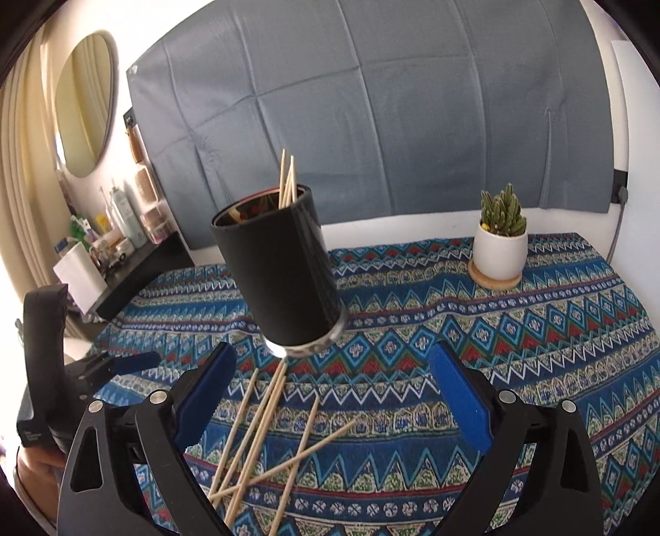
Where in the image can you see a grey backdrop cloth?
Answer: (x=371, y=103)
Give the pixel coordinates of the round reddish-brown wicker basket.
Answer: I can't find the round reddish-brown wicker basket in this picture.
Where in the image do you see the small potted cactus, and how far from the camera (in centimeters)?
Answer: (x=500, y=243), 24.9 centimeters
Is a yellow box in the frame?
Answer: No
